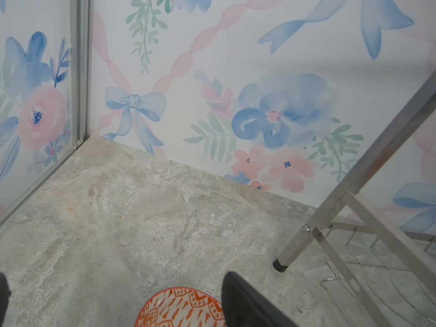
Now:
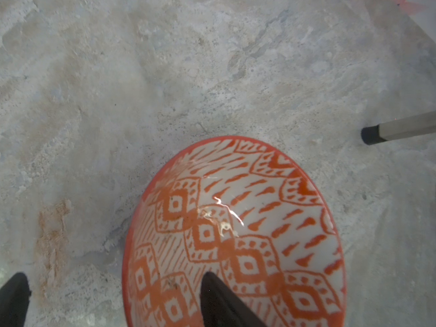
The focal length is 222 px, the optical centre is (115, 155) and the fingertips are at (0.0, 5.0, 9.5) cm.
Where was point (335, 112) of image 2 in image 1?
[249, 257]
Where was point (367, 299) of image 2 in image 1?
out of view
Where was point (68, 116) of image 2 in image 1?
[90, 302]
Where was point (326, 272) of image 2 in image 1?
out of view
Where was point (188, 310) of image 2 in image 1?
out of view
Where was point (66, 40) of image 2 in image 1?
[84, 259]
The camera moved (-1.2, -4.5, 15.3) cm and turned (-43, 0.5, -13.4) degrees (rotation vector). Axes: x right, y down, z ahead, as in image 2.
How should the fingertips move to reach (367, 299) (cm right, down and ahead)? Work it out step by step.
Same point in image 1: out of view, so can't triangulate
Depth: about 18.1 cm
Right of the camera: about 20.6 cm
Down from the camera: about 11.0 cm
From the fingertips = (right, down, depth) - fingertips = (20.6, 11.0, 18.1) - (0.0, 5.0, 9.5) = (20.6, 6.0, 8.6) cm
Is that point where the fingertips would close? no
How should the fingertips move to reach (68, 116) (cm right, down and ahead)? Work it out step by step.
Same point in image 1: (90, 302)
Lens distortion: small, but non-square pixels can throw off triangulation
Depth: about 14.8 cm
Right of the camera: about -3.2 cm
Down from the camera: about -2.4 cm
From the fingertips = (right, down, depth) - fingertips = (-3.2, -2.4, 14.8) - (0.0, 5.0, 9.5) = (-3.2, -7.4, 5.3) cm
Is that point where the fingertips would close? no
